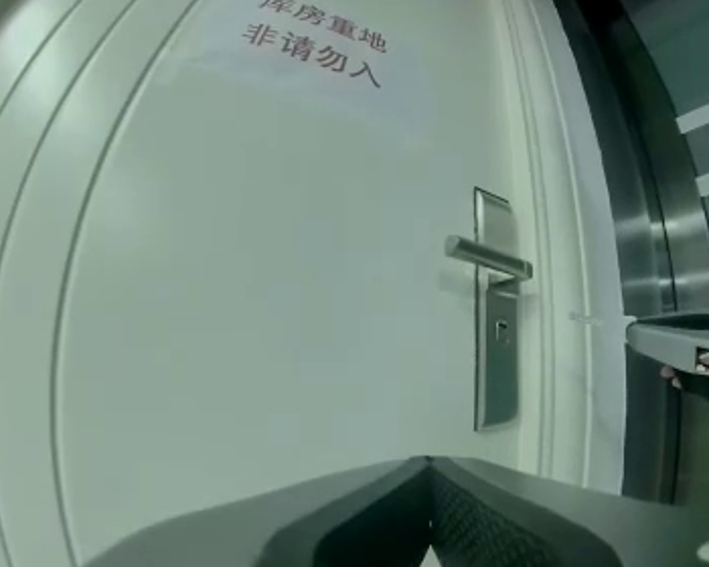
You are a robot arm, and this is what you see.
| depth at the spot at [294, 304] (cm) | 29.5 |
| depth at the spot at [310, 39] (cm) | 36.2 |
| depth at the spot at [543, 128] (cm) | 44.8 |
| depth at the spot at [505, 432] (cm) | 34.0 |
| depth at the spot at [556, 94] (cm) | 47.8 |
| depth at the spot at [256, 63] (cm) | 33.0 |
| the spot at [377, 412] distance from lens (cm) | 29.7 |
